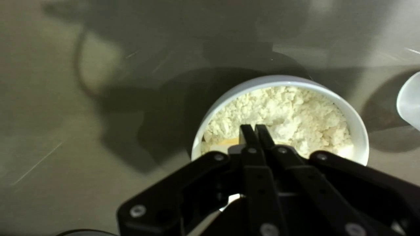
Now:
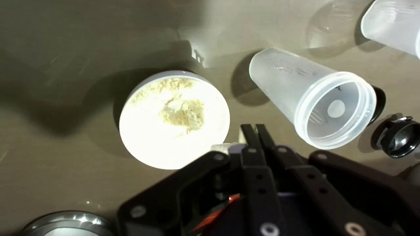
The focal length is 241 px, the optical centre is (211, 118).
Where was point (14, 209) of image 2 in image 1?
[48, 214]
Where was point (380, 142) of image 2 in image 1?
out of view
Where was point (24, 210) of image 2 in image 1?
[58, 219]
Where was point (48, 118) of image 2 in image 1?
[106, 115]
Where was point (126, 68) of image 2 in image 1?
[215, 65]
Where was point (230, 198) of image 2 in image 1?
moved
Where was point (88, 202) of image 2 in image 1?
hidden
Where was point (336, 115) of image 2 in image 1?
out of view
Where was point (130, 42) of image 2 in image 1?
[231, 28]
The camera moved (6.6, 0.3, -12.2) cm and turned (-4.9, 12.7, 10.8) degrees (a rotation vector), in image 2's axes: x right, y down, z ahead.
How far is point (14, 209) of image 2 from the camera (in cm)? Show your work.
Match in image 1: (48, 214)
Lens distortion: small
Corrected for the turn = (48, 214) rotated by (4.9, -12.7, -10.8) degrees = (-11, 245)
Parallax in y = 245 - 209 = 36 px
Pixels from centre = 245 - 118 = 127 px
Depth = (focal length * move down - pixels from centre * move ahead) / parallax = (241 * 0.3 - 127 * (-12.2)) / 36 = (72.3 - (-1549.4)) / 36 = 1621.7 / 36 = 45.0 cm
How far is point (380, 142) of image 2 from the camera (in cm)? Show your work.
Match in image 1: out of view, so can't triangulate
Depth ≈ 57.3 cm
